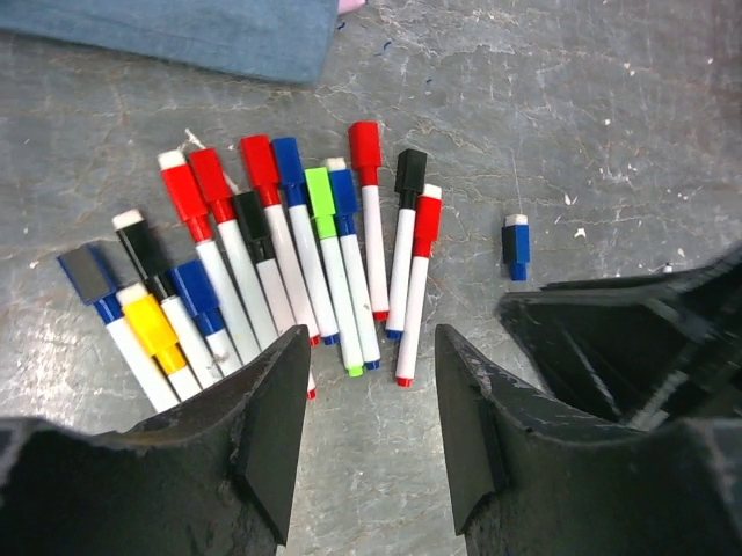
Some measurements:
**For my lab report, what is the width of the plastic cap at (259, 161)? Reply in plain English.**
I'd estimate 0.013 meters.

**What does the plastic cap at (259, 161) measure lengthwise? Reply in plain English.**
I'd guess 0.033 meters.

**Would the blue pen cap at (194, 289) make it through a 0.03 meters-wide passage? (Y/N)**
Y

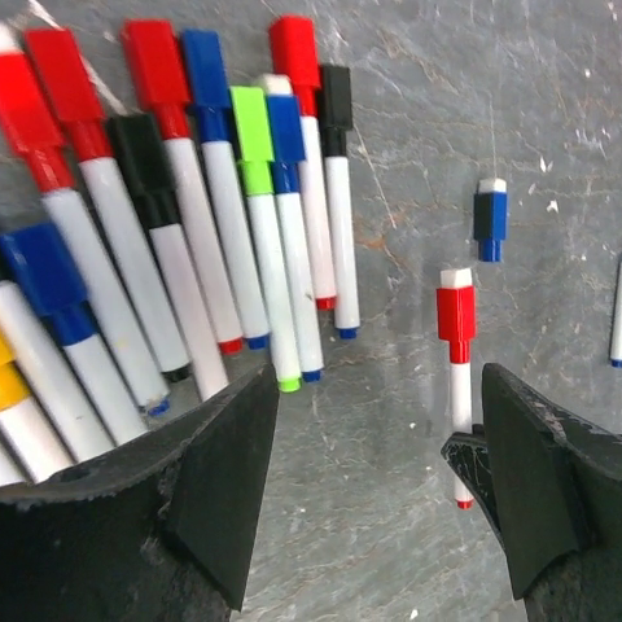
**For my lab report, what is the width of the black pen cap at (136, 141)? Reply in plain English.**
I'd estimate 0.013 meters.

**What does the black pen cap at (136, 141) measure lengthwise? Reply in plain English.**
I'd guess 0.032 meters.

